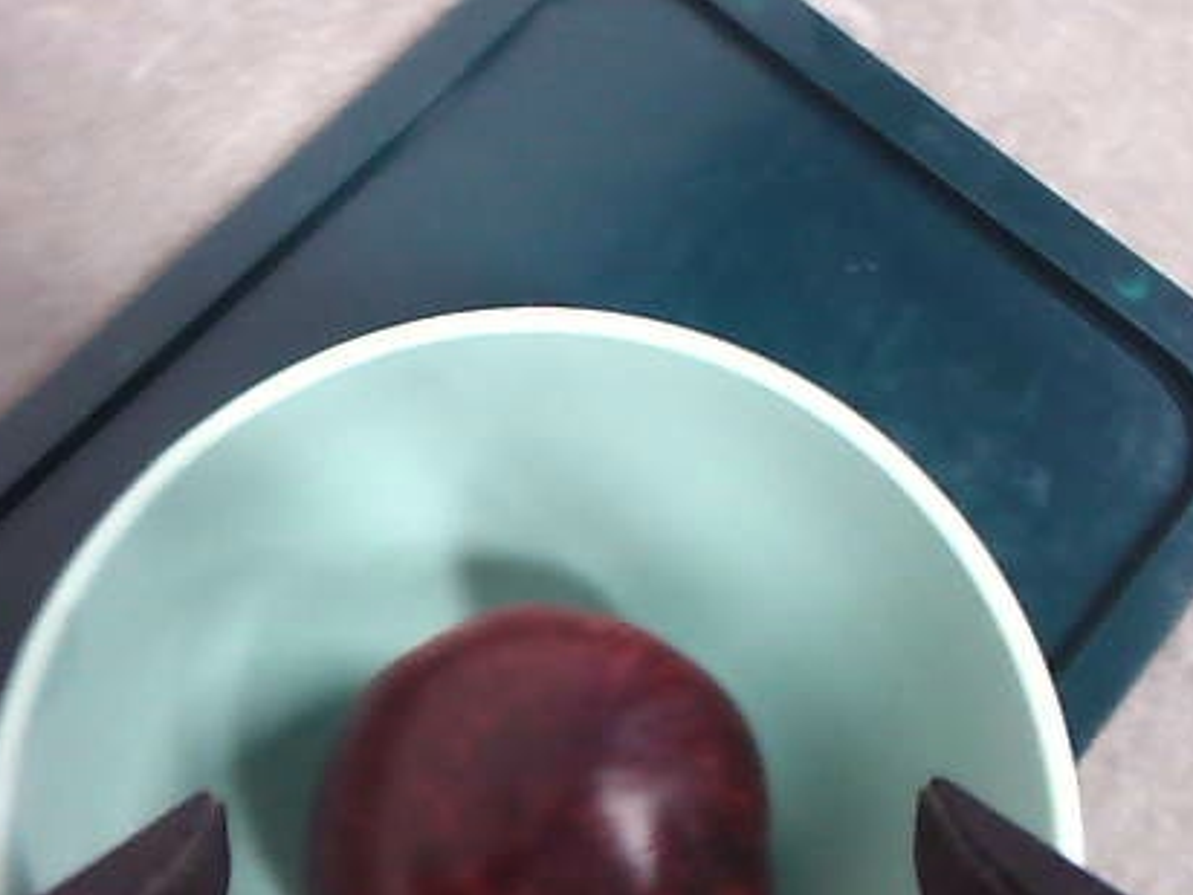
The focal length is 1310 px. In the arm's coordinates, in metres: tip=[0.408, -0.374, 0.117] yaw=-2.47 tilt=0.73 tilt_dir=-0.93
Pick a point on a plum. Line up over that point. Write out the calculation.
Plum: at (542, 861)
Going straight down, the gripper lands at: (580, 862)
Gap right in the picture ≈ -0.005 m
Gap up in the picture ≈ 0.000 m
Picture right, in the arm's axes = (cos(yaw), sin(yaw)) = (cos(-2.47), sin(-2.47)) = (-0.783, -0.622)
Picture up, in the arm's axes = (-sin(yaw), cos(yaw)) = (0.622, -0.783)
Move = gap right * picture right + gap up * picture up = -0.005 * (-0.783, -0.622) + 0.000 * (0.622, -0.783) = (0.004, 0.003) m
Target = tip + move = (0.408, -0.374) + (0.004, 0.003) = (0.412, -0.371) m
Length of the move = sqrt(0.004^2 + 0.003^2) = 0.005 m
Lined up before moving (within 0.02 m)? 0.005 < 0.02, so yes
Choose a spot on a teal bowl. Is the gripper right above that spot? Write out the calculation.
Teal bowl: at (253, 540)
Going straight down, the gripper lands at: (580, 862)
Gap right in the picture ≈ -0.044 m
Gap up in the picture ≈ 0.043 m
Picture right, in the arm's axes = (cos(yaw), sin(yaw)) = (cos(-2.47), sin(-2.47)) = (-0.783, -0.622)
Picture up, in the arm's axes = (-sin(yaw), cos(yaw)) = (0.622, -0.783)
Move = gap right * picture right + gap up * picture up = -0.044 * (-0.783, -0.622) + 0.043 * (0.622, -0.783) = (0.061, -0.006) m
Target = tip + move = (0.408, -0.374) + (0.061, -0.006) = (0.469, -0.380) m
Length of the move = sqrt(0.061^2 + (-0.006)^2) = 0.061 m
Lined up (within 0.02 m)? 0.061 >= 0.02, so no
